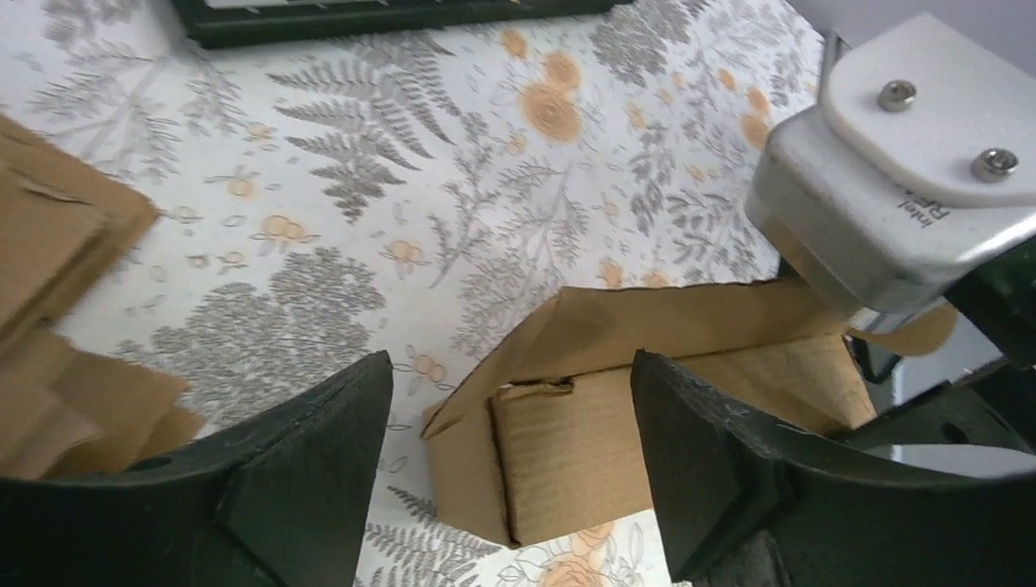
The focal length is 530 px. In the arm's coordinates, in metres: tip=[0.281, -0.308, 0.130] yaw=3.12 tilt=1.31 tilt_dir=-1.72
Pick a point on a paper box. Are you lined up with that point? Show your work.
Paper box: at (530, 434)
Going straight down, the gripper lands at: (500, 372)
Offset right in the picture ≈ 0.015 m
Offset up in the picture ≈ -0.016 m
Picture right, in the arm's axes = (cos(yaw), sin(yaw)) = (cos(3.12), sin(3.12)) = (-1.000, 0.022)
Picture up, in the arm's axes = (-sin(yaw), cos(yaw)) = (-0.022, -1.000)
Move = offset right × picture right + offset up × picture up = 0.015 × (-1.000, 0.022) + (-0.016) × (-0.022, -1.000) = (-0.015, 0.016) m
Goal = tip + move = (0.281, -0.308) + (-0.015, 0.016) = (0.266, -0.292) m
Length of the move = √((-0.015)² + 0.016²) = 0.022 m
Lined up (within 0.02 m)? 0.022 ≥ 0.02, so no
